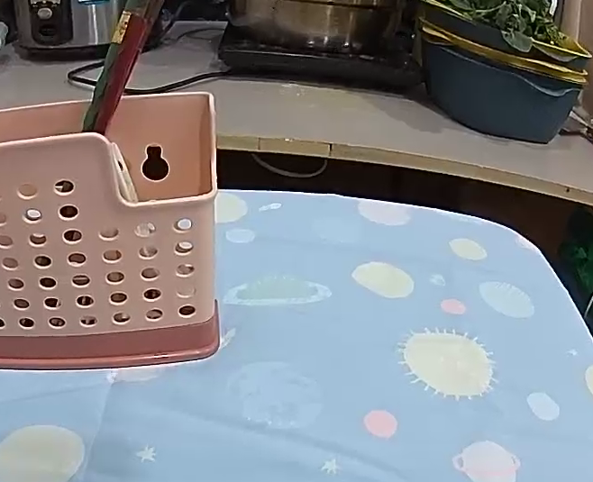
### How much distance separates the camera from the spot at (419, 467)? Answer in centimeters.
~27.4 cm

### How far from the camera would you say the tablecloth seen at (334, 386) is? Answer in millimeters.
~319 mm

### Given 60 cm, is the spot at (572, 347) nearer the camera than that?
yep

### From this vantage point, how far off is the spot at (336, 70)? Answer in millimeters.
~736 mm

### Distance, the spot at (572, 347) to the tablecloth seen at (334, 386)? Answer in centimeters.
~20.4 cm

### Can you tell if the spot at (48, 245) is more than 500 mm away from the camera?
nope

